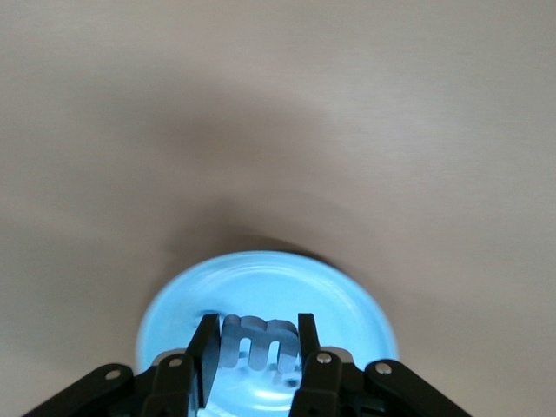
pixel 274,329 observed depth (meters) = 0.15
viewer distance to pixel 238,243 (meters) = 0.26
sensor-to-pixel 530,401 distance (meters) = 0.27
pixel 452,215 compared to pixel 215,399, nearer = pixel 452,215
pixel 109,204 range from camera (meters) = 0.26
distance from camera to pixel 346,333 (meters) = 0.26
